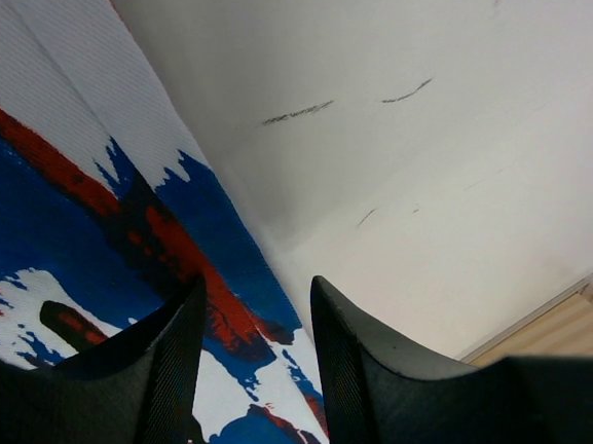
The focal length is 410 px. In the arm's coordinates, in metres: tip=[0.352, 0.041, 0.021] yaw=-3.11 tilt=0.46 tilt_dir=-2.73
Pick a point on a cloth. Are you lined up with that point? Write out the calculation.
Cloth: at (59, 223)
Spot straight below the gripper: (249, 274)
Gap right in the image ≈ -0.056 m
Gap up in the image ≈ 0.043 m
Image right, in the arm's axes = (cos(yaw), sin(yaw)) = (cos(-3.11), sin(-3.11)) = (-1.000, -0.032)
Image up, in the arm's axes = (-sin(yaw), cos(yaw)) = (0.032, -1.000)
Move = gap right × image right + gap up × image up = -0.056 × (-1.000, -0.032) + 0.043 × (0.032, -1.000) = (0.057, -0.041) m
New position = tip + move = (0.352, 0.041) + (0.057, -0.041) = (0.409, 0.000) m
Length of the move = √(0.057² + (-0.041)²) = 0.070 m
Lined up (within 0.02 m)? 0.070 ≥ 0.02, so no
